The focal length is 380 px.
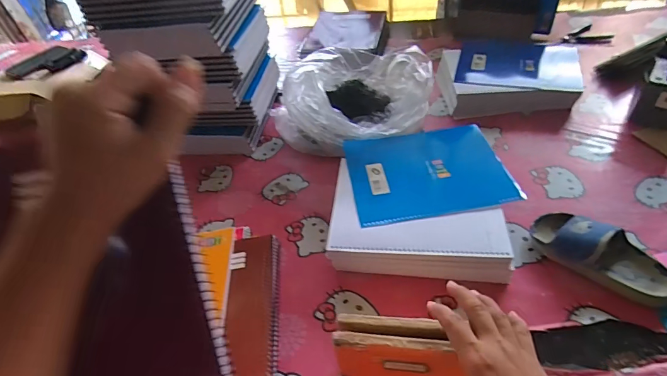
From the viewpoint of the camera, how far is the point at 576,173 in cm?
67.7

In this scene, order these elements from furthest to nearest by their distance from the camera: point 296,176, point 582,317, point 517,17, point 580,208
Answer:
point 517,17
point 296,176
point 580,208
point 582,317

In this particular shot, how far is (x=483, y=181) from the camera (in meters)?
0.600

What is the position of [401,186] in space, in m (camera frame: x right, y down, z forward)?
(0.111, -0.003, 0.614)

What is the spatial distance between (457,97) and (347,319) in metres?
0.575

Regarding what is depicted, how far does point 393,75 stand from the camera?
780mm

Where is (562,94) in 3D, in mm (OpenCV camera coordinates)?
(480, -196, 789)

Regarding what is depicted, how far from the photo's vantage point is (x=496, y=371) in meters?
0.305

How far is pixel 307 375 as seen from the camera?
477 millimetres

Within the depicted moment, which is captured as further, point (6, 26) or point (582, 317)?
point (6, 26)

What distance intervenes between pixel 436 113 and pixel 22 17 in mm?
1792

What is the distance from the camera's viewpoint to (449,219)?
54.5 cm

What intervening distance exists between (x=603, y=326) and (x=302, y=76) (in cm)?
61.2

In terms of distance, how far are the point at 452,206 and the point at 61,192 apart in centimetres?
49.1

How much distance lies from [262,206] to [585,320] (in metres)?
0.523

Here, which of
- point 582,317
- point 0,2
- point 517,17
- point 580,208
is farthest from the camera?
point 0,2

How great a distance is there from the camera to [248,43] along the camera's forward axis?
0.719 meters

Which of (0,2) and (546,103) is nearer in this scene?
(546,103)

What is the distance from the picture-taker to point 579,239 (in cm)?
51.7

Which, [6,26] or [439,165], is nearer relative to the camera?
[439,165]

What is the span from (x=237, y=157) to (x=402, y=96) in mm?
369

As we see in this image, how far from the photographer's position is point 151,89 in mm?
221

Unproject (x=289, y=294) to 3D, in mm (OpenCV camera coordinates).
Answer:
(-65, 157, 556)
